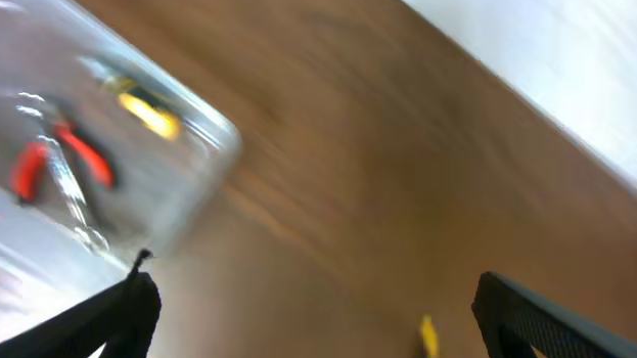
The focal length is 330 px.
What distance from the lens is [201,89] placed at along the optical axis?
0.373 metres

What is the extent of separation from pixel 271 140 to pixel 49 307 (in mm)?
278

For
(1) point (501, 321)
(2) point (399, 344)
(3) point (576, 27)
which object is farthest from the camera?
(2) point (399, 344)

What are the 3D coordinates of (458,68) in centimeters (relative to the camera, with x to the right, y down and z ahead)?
(19.3, -15.3, 45.7)

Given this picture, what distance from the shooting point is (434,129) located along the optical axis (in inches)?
17.30

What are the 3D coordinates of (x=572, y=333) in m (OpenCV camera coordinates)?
(0.047, 0.029, 0.062)

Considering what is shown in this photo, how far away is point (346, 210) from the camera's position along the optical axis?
40.1 cm

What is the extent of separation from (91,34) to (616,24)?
1.721ft

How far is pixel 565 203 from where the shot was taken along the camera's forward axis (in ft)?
1.576

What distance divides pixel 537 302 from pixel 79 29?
45.0cm

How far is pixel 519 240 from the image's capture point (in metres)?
0.456

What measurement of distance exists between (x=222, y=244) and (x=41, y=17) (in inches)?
11.98

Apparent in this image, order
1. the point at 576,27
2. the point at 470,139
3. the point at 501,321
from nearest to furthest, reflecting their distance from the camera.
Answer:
the point at 501,321
the point at 576,27
the point at 470,139

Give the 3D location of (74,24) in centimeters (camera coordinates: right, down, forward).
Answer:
(-26.1, -16.5, 34.6)

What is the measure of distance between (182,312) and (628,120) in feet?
1.863

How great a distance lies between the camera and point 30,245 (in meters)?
0.319

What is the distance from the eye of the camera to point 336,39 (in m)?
0.418

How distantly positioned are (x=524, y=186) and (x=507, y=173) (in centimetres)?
3.2

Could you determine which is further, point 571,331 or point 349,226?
point 349,226

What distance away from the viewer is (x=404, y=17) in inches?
17.46

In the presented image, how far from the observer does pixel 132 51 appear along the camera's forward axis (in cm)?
35.8

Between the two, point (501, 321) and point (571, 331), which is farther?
point (501, 321)

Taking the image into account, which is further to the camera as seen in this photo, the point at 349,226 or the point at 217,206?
the point at 349,226
